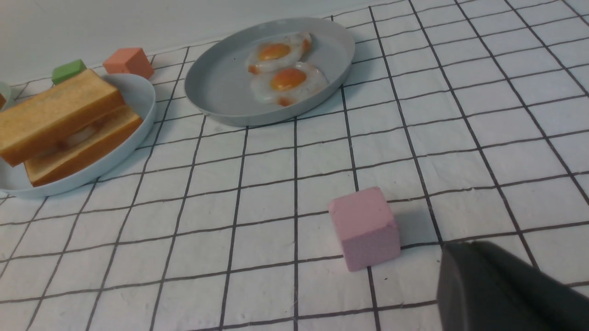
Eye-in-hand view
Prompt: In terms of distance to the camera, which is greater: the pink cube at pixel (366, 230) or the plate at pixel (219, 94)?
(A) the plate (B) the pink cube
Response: A

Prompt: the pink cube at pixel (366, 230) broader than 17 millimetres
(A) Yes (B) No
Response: A

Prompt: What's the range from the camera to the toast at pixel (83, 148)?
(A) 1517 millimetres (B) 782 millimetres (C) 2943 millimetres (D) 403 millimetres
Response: D

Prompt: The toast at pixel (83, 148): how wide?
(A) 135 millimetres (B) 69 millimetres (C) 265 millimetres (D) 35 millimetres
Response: D

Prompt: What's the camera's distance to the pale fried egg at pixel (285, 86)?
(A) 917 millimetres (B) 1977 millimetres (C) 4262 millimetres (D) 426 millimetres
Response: D

